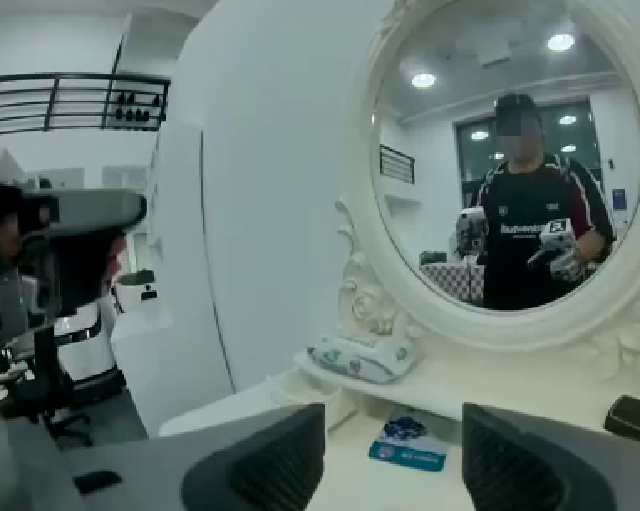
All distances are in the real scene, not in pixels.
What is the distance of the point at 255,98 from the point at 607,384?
3.989ft

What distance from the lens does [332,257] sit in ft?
2.084

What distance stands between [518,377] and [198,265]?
1.598 m

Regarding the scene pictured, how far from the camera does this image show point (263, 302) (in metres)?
0.980

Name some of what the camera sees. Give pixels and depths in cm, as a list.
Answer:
- packet (411,443): 30.6 cm

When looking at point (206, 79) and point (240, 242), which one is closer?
point (240, 242)

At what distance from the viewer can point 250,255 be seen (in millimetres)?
1026

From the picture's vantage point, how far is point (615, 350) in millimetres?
159

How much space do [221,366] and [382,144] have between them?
5.154 ft

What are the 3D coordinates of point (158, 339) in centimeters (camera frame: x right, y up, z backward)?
(-93.3, -43.9, -134.5)

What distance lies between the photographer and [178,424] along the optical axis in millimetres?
443

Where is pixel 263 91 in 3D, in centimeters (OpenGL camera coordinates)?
(-22.0, 57.7, -85.4)

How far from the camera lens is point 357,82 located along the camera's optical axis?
18.59 inches

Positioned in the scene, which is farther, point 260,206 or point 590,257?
point 260,206

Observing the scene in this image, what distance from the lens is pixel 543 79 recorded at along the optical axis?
0.253 m

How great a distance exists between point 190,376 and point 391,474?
1.505m

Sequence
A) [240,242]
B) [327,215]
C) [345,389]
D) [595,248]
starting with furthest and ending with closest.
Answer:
[240,242] > [327,215] > [345,389] > [595,248]

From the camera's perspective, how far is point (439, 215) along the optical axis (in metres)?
0.415
